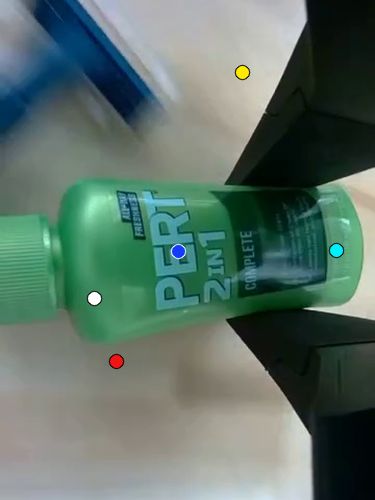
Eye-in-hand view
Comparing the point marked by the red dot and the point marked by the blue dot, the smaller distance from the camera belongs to the point marked by the blue dot.
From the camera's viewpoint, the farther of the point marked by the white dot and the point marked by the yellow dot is the point marked by the yellow dot.
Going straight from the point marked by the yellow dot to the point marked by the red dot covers 4 inches.
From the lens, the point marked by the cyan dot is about 3 inches away.
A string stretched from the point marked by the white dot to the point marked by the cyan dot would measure 2 inches.
